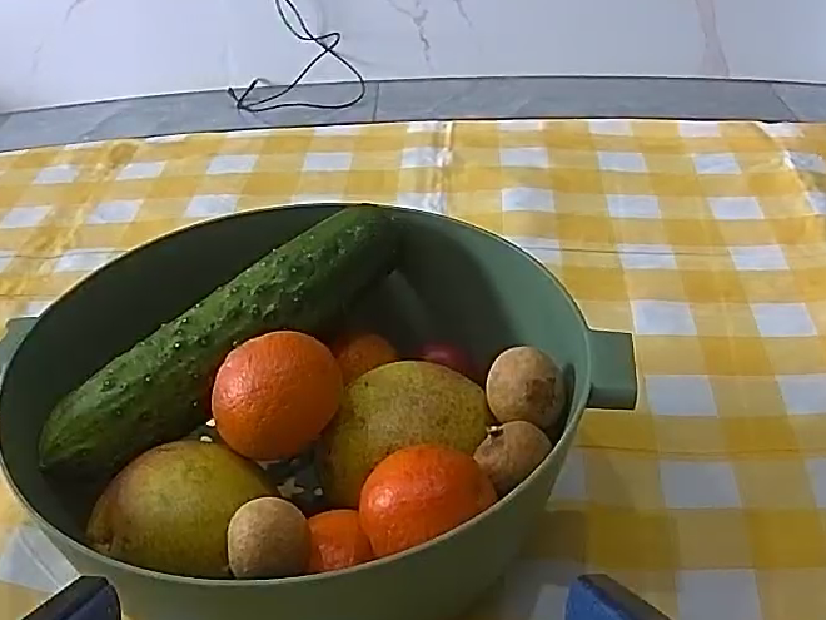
To move the view from the orange fruit at (277,388) over to the cucumber, should the frame pan left or right?
[1] right
[2] left
=> 2
If a vertical line swept across the image from left to right, which would it hit last: the cucumber or the orange fruit at (277,388)?
[1] the orange fruit
[2] the cucumber
=> 1
